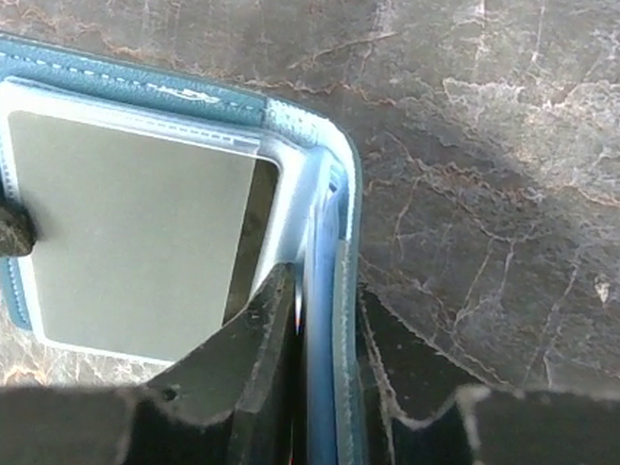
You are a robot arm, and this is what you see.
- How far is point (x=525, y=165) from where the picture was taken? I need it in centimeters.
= 14.2
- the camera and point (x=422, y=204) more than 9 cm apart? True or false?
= True
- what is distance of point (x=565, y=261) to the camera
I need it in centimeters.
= 13.8
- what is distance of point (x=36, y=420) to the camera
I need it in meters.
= 0.034
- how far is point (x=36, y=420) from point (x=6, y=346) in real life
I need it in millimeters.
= 305
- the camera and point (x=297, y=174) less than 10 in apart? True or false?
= True
